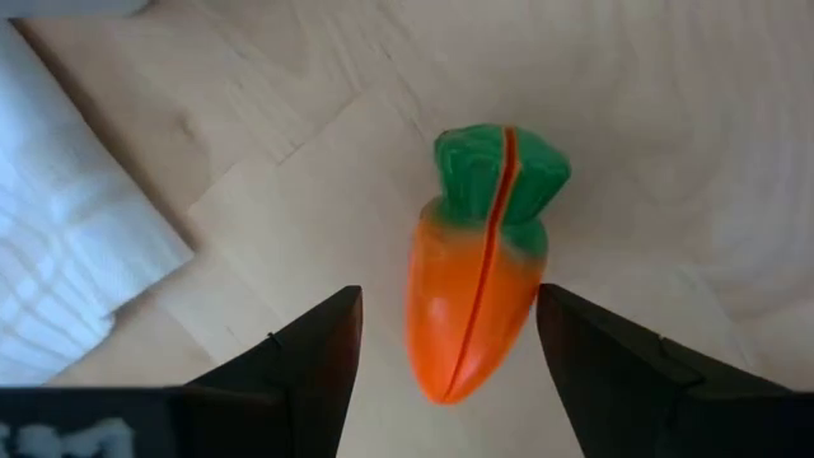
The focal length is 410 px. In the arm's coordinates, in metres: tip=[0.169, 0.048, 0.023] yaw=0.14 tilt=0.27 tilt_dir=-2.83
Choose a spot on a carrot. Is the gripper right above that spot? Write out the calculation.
Carrot: pixel (483, 260)
Spot straight below the gripper: (448, 299)
Error right in the picture ≈ 0.009 m
Error up in the picture ≈ 0.015 m
Picture right, in the arm's axes = (cos(yaw), sin(yaw)) = (cos(0.14), sin(0.14)) = (0.990, 0.140)
Picture up, in the arm's axes = (-sin(yaw), cos(yaw)) = (-0.140, 0.990)
Move = error right * picture right + error up * picture up = 0.009 * (0.990, 0.140) + 0.015 * (-0.140, 0.990) = (0.007, 0.016) m
New position = tip + move = (0.169, 0.048) + (0.007, 0.016) = (0.176, 0.064) m
Distance to move = sqrt(0.007^2 + 0.016^2) = 0.017 m
Lined up (within 0.02 m)? 0.017 < 0.02, so yes
